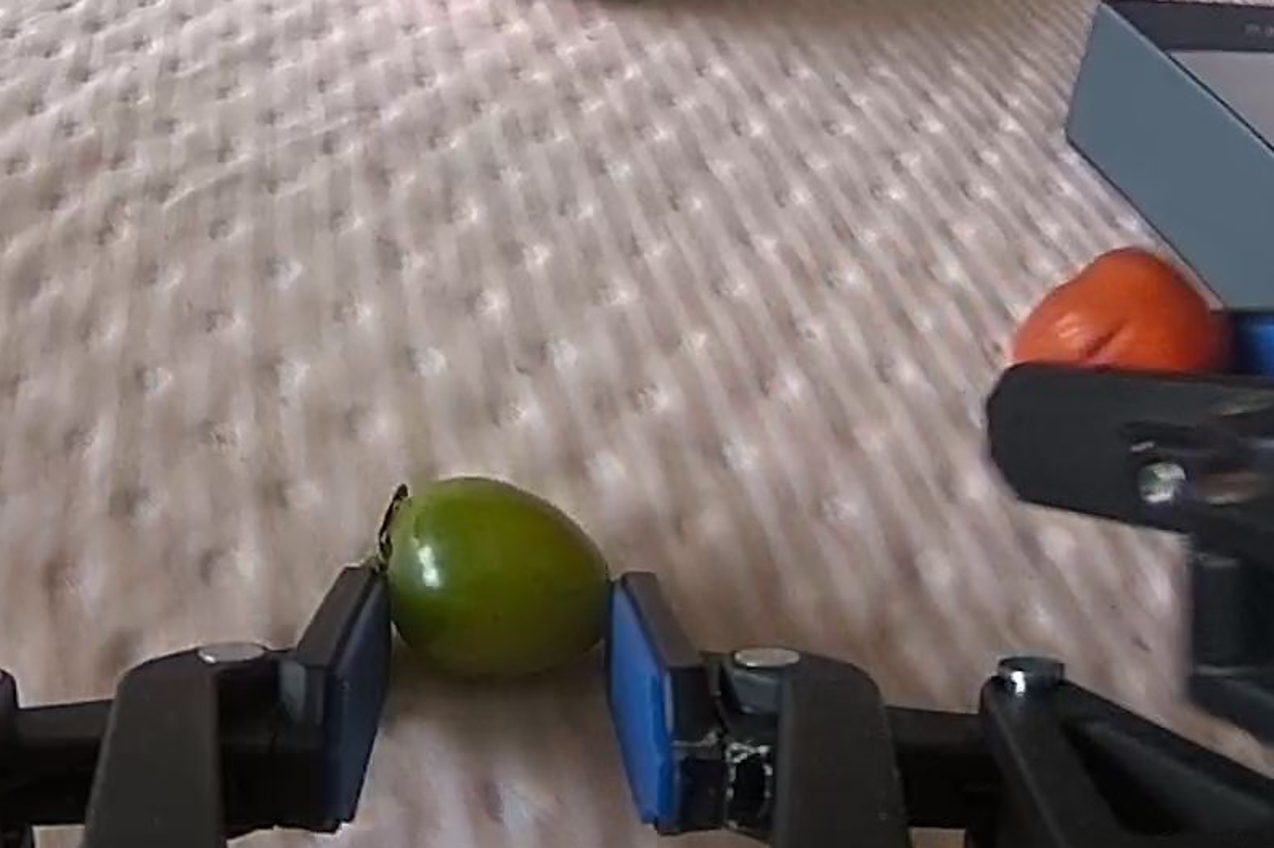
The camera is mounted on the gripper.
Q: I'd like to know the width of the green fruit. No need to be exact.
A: To fit around the green fruit, the fingers should spread 28 mm.
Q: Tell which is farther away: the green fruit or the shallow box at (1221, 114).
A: Ranking the green fruit and the shallow box at (1221, 114) by depth, the farther comes out as the shallow box.
